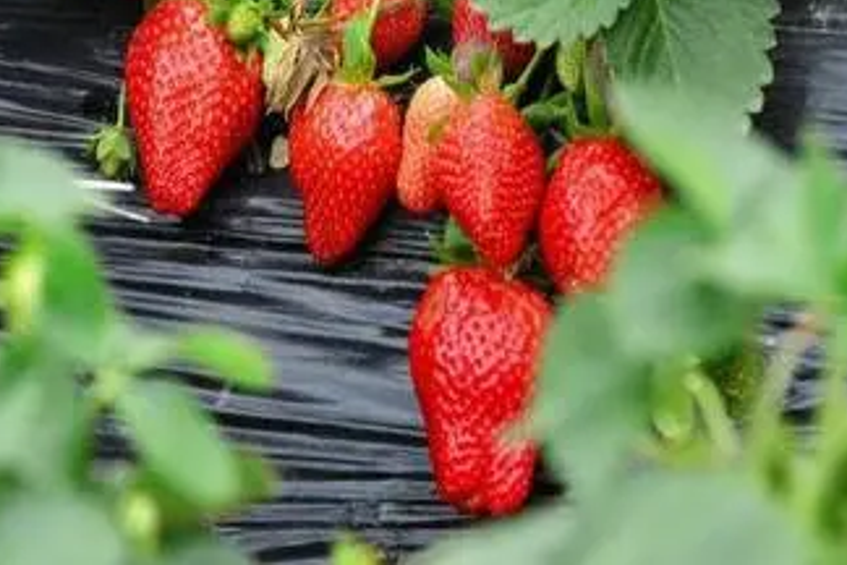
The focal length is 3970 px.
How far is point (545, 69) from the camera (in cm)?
119.5
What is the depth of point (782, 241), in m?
0.745
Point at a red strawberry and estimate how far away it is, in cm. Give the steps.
Location: (479, 385)
Opposite edges: (474, 270), (482, 511)
Size in pixels = √((482 - 474)² + (511 - 270)²) = 241 px
Real size ≈ 6.7 cm
Distance from the camera = focal length × real size / size in pixels = 3970 × 6.7 / 241 = 110.4 cm
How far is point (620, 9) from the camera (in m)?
1.137
